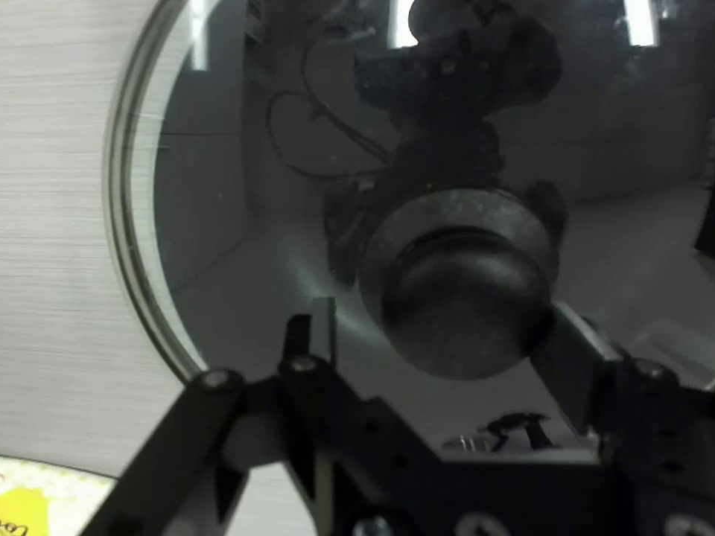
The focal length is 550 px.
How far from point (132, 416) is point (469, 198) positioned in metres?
0.348

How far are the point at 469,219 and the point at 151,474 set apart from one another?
0.104 metres

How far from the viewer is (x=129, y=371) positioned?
1.277 ft

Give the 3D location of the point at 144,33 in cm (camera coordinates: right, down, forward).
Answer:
(-6.6, -7.3, 16.8)

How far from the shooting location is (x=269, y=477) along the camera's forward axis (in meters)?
0.428

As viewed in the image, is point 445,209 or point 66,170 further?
point 66,170

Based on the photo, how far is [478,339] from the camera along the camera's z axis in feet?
0.494

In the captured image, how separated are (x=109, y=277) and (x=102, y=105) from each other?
11.3 cm

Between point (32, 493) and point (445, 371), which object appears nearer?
point (445, 371)

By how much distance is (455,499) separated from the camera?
0.078m

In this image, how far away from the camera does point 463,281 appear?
0.146 meters

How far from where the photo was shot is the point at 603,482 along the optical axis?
0.094 m

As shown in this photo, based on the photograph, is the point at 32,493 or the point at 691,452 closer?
the point at 691,452

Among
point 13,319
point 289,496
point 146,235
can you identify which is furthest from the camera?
point 289,496

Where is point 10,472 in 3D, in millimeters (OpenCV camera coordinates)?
(-287, 169, 440)

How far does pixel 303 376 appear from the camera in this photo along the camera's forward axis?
0.119 metres

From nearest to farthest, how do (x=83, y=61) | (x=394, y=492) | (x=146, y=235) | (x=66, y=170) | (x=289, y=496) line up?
(x=394, y=492) → (x=146, y=235) → (x=83, y=61) → (x=66, y=170) → (x=289, y=496)

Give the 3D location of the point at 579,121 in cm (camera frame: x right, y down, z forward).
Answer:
(10.2, -6.8, 25.8)

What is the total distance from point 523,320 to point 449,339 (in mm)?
20

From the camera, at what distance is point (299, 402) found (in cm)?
11.1

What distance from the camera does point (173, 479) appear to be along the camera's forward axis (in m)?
0.087

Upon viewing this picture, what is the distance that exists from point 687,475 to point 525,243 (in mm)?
78

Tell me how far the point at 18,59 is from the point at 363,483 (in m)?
0.330
